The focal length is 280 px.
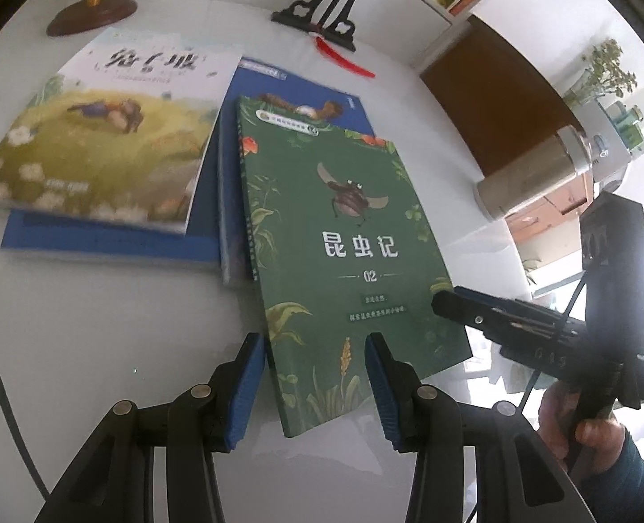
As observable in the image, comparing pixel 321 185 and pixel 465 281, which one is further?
pixel 465 281

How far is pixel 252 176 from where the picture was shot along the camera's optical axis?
0.508 feet

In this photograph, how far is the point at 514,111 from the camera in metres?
0.371

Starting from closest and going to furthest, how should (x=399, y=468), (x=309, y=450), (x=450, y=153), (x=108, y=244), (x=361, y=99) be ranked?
(x=108, y=244) < (x=309, y=450) < (x=399, y=468) < (x=361, y=99) < (x=450, y=153)

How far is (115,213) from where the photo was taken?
0.108 meters

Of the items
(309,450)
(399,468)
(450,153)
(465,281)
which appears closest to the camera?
(309,450)

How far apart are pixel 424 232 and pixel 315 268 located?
0.119 m

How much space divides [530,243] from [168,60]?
1.816 metres

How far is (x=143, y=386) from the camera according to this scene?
10.0cm

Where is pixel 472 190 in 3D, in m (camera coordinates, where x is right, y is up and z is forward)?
(0.237, 0.112, 0.373)

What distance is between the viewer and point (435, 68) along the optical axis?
1.674ft

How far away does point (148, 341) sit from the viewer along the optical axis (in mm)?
110

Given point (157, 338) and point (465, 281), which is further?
point (465, 281)

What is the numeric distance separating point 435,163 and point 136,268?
356mm

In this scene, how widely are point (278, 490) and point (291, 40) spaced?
0.482 metres

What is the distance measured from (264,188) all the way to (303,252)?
1.77 inches

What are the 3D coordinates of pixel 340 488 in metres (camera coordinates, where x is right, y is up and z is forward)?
(0.013, -0.139, 0.125)

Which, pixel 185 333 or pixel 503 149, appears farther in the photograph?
pixel 503 149

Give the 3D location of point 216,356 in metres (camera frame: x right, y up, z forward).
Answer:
(-0.053, -0.048, 0.125)

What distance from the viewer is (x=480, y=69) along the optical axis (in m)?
0.410

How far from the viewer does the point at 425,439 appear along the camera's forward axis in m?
0.058

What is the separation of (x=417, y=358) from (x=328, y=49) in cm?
41.8

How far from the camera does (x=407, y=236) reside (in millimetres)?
209
